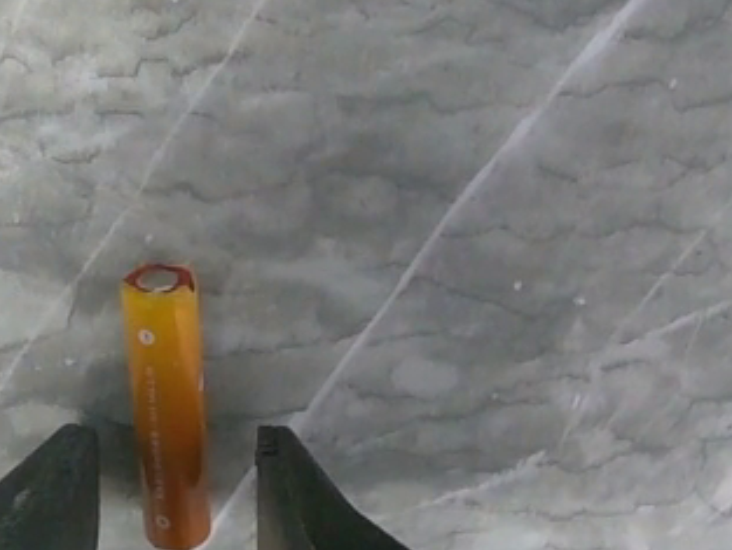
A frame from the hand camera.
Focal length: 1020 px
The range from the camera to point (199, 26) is 12.6 cm.
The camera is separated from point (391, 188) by 14.2 cm.
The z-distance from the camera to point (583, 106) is 14.3 cm.
